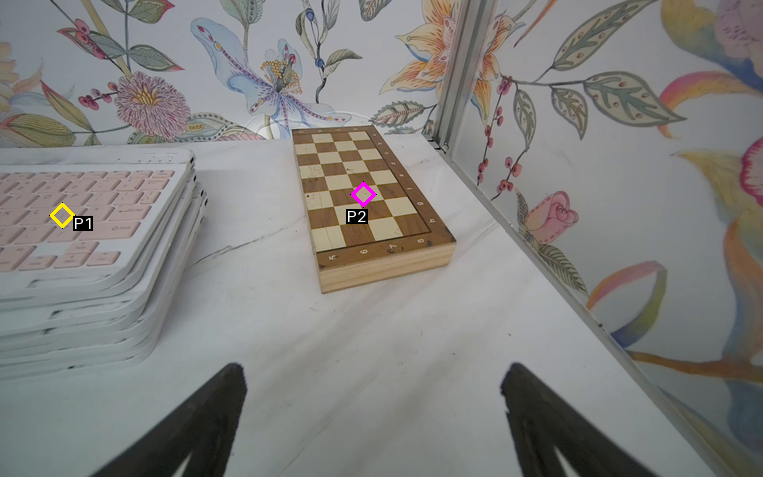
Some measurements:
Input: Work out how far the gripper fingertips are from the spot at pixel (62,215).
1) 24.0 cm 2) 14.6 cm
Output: 1
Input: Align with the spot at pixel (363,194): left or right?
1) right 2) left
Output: 2
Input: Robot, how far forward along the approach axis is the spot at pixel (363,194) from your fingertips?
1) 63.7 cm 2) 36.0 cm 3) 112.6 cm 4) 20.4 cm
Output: 4
